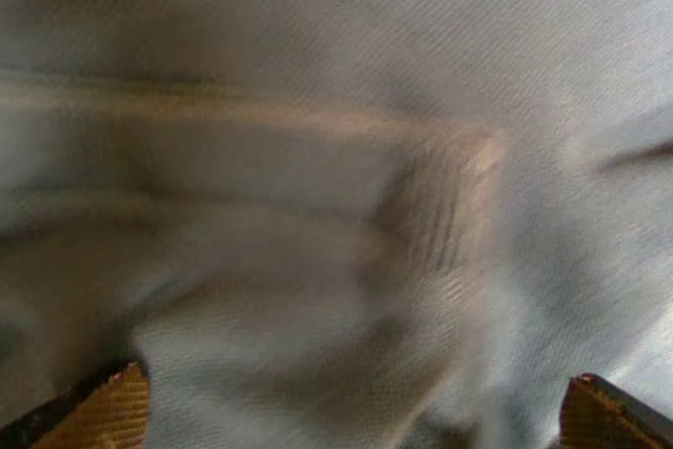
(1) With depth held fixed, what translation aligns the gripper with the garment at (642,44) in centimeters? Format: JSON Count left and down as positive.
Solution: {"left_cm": -7, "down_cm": -5}
